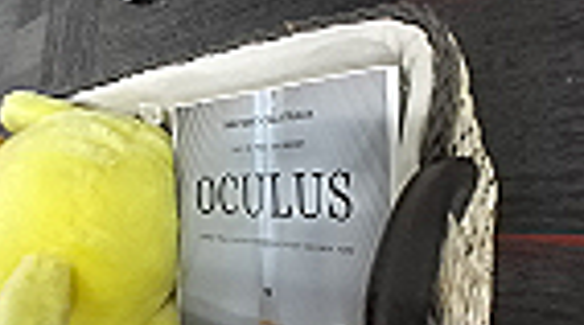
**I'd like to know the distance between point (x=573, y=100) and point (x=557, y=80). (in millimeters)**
29 millimeters

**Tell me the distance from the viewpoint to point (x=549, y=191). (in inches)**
14.9 inches

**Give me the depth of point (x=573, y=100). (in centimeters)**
38.2 centimeters

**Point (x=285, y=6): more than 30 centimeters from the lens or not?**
yes

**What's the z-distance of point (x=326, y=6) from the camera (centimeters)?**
58.2 centimeters

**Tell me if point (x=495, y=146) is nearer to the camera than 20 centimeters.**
no

